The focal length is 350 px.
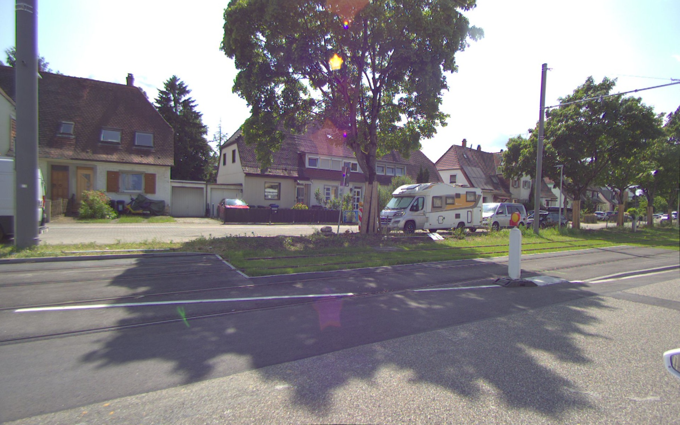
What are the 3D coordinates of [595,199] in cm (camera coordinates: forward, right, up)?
(7333, 5318, 309)

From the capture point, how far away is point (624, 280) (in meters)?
8.17

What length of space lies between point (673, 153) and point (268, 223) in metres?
42.7

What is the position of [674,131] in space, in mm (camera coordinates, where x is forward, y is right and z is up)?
(36740, 34938, 8449)

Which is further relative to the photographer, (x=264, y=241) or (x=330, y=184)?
(x=330, y=184)

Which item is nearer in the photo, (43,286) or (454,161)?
(43,286)

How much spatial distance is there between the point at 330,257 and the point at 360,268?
1.81 m

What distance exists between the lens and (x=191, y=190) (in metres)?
26.2

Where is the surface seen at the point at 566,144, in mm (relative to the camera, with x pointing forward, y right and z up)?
(26179, 16797, 5083)

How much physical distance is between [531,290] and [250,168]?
24177 mm

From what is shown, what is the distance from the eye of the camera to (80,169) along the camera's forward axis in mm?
22493

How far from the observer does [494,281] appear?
7541mm

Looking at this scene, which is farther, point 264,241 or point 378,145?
point 378,145

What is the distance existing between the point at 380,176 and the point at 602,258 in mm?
24383

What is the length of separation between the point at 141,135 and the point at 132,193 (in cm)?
641

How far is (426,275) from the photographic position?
8091 mm

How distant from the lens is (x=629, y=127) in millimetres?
26009

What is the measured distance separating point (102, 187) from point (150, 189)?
2750 millimetres

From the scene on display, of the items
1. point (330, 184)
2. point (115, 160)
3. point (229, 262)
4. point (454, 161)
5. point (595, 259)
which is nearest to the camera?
point (229, 262)

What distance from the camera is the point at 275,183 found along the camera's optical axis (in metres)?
33.4

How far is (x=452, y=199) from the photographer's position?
65.8 ft

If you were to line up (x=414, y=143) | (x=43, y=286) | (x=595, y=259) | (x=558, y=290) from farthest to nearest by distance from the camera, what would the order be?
(x=414, y=143), (x=595, y=259), (x=558, y=290), (x=43, y=286)

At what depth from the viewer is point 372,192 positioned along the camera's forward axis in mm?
15680
